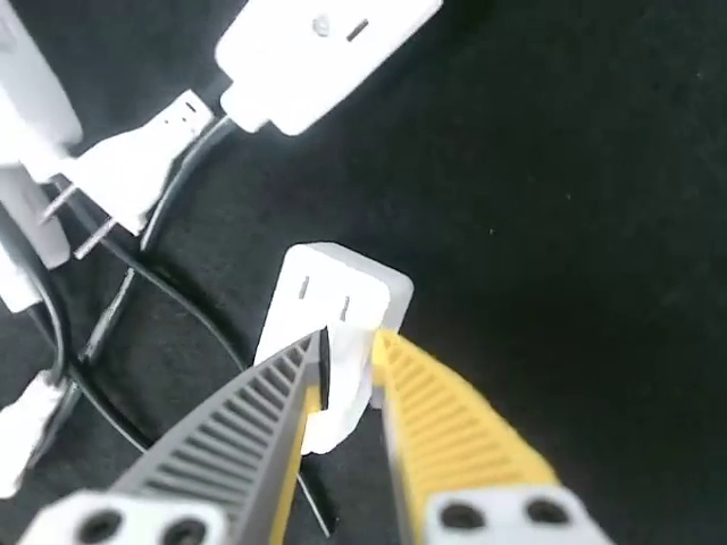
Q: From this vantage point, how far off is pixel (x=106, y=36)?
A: ~14.9cm.
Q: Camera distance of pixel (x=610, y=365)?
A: ~14.5cm.
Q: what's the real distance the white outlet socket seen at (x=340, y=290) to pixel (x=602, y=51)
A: ~9.2cm.
